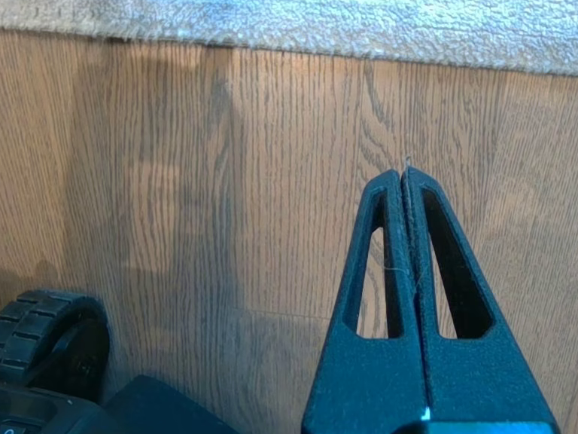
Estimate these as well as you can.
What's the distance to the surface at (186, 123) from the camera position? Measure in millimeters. The depth is 488 mm.
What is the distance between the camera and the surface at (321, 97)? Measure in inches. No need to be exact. 18 in from the camera.
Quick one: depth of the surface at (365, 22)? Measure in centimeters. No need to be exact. 41 cm.
